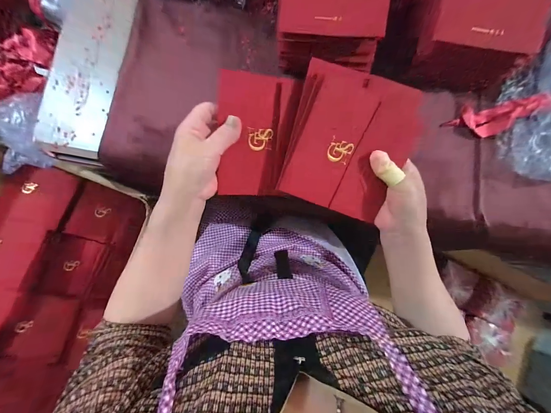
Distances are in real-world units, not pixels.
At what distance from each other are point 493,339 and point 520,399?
91.8 centimetres

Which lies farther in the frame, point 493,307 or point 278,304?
point 493,307

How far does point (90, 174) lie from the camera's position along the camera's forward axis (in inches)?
19.91

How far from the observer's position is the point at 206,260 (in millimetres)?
520

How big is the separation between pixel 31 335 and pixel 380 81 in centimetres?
86.8

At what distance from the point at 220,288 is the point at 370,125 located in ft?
1.27

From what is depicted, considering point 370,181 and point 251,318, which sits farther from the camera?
point 370,181

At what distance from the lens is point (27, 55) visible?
0.57m

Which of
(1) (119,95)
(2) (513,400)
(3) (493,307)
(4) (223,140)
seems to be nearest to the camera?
(2) (513,400)

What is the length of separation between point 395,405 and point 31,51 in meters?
0.92

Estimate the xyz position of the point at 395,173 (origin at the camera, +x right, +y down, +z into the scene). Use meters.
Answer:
(0.142, -0.039, 0.288)

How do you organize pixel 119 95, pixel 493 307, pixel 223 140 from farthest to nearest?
pixel 493 307 → pixel 119 95 → pixel 223 140

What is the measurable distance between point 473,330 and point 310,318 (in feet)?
3.18

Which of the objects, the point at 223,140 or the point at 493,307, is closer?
the point at 223,140

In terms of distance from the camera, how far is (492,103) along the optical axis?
1.356 feet

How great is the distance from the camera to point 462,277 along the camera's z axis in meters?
0.86

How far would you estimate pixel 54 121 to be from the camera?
398mm

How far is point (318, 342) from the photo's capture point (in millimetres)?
229

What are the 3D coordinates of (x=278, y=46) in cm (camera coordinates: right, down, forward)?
(0.4, -22.9, 34.8)

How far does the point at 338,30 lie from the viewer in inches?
12.87

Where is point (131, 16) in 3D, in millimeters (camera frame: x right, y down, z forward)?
(-240, -316, 408)

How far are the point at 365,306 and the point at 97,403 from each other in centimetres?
26.5

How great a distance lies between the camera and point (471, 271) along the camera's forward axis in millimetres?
838
